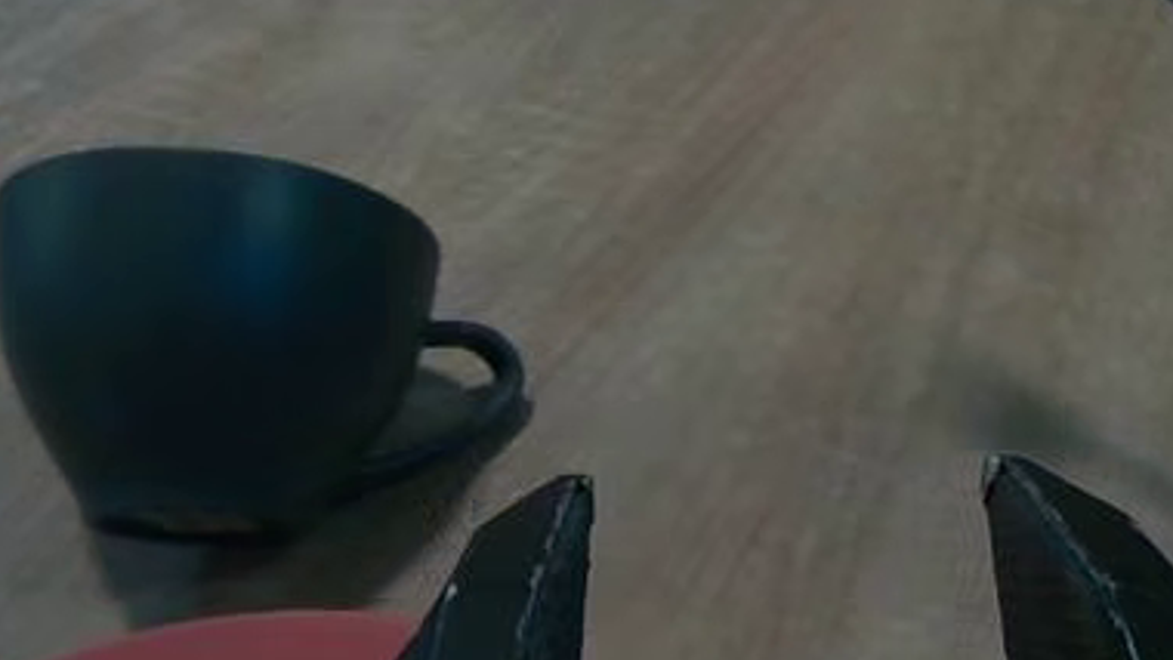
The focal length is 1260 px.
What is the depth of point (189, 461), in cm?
23.4
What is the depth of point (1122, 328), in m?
0.318
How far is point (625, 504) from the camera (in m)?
0.277
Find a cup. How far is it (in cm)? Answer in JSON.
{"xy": [214, 313], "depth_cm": 23.3}
